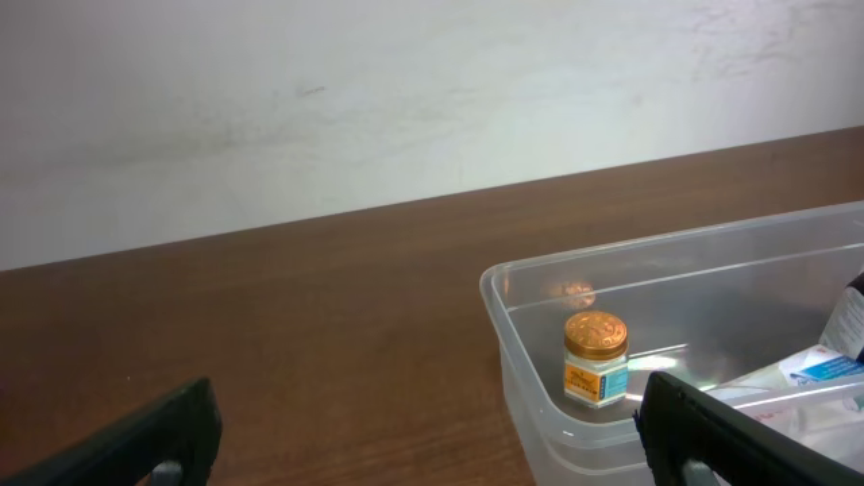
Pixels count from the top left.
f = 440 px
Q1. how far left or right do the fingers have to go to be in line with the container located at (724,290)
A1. About 0.212 metres to the right, I think.

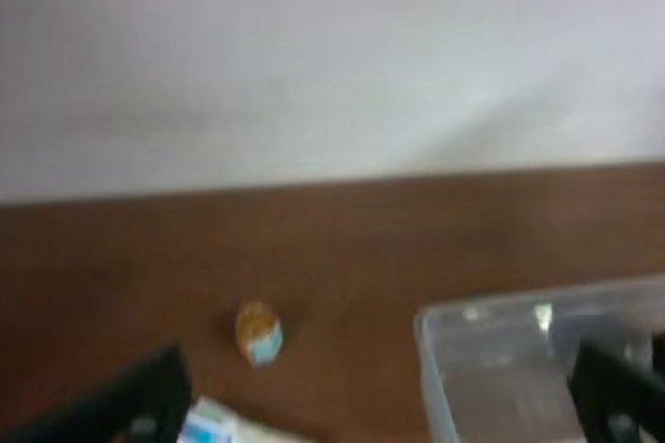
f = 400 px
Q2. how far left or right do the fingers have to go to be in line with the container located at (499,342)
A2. About 0.117 metres to the right, I think.

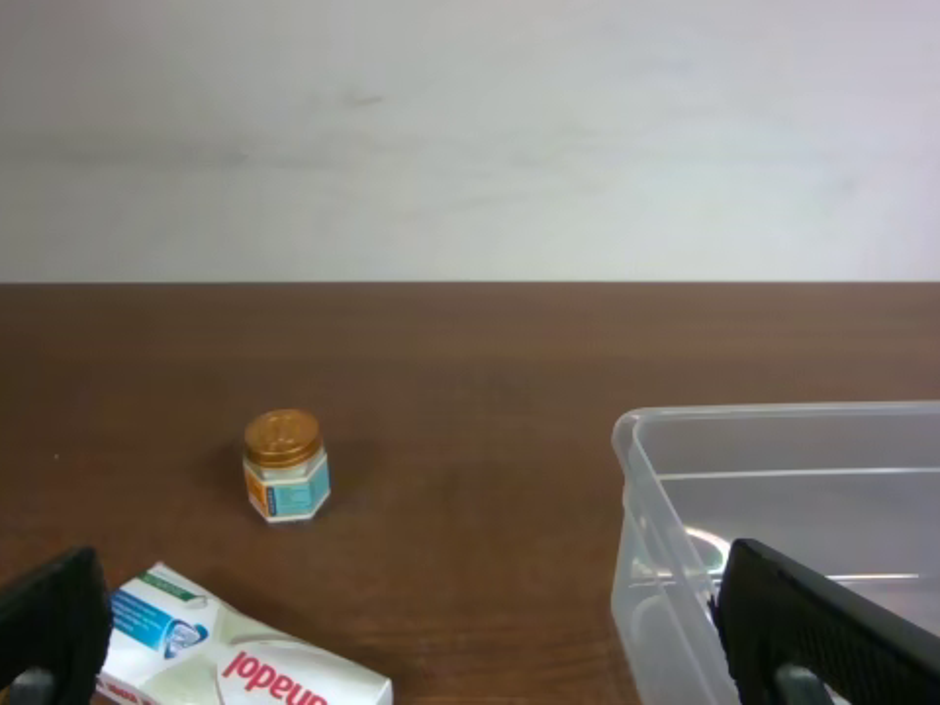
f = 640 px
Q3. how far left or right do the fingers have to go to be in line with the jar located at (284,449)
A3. About 0.068 metres to the left, I think.

